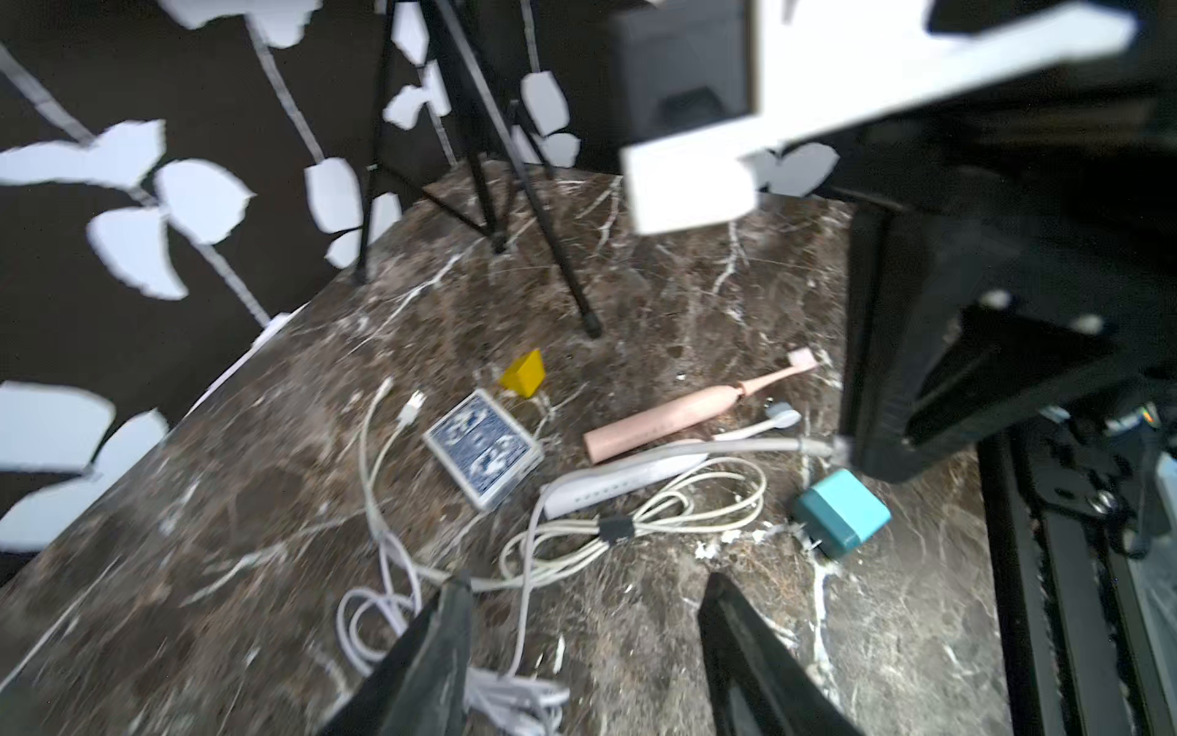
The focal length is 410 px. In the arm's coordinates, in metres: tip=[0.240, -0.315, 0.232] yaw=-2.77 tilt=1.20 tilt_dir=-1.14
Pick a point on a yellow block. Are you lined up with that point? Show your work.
Yellow block: pixel (525, 374)
Spot straight below the gripper: (627, 691)
Offset right in the image ≈ -0.075 m
Offset up in the image ≈ 0.218 m
Image right, in the arm's axes = (cos(yaw), sin(yaw)) = (cos(-2.77), sin(-2.77)) = (-0.932, -0.363)
Image up, in the arm's axes = (-sin(yaw), cos(yaw)) = (0.363, -0.932)
Move = offset right * image right + offset up * image up = -0.075 * (-0.932, -0.363) + 0.218 * (0.363, -0.932) = (0.149, -0.176) m
Target = tip + move = (0.240, -0.315) + (0.149, -0.176) = (0.389, -0.491) m
Length of the move = sqrt(0.149^2 + (-0.176)^2) = 0.231 m
Lined up (within 0.02 m)? 0.231 >= 0.02, so no
